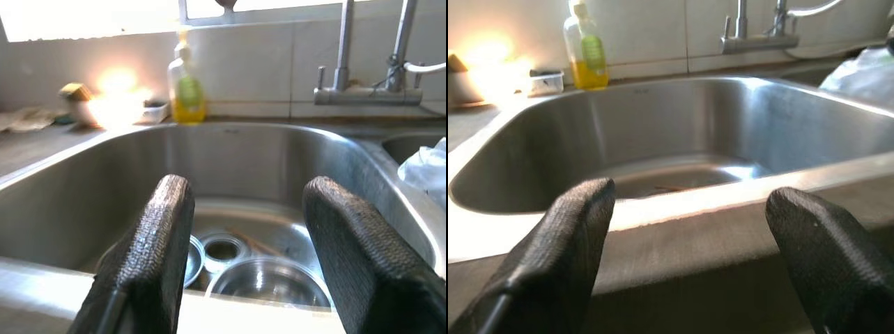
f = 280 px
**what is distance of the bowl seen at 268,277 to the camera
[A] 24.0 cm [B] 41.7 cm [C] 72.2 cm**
[B] 41.7 cm

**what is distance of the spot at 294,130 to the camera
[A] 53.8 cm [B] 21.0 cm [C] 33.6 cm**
[A] 53.8 cm

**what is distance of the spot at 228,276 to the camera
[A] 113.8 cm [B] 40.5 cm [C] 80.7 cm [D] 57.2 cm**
[B] 40.5 cm

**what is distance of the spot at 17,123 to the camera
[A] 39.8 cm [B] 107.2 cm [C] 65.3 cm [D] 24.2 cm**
[C] 65.3 cm

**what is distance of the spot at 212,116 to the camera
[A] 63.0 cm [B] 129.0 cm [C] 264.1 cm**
[A] 63.0 cm

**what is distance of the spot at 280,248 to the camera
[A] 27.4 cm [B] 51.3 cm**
[B] 51.3 cm

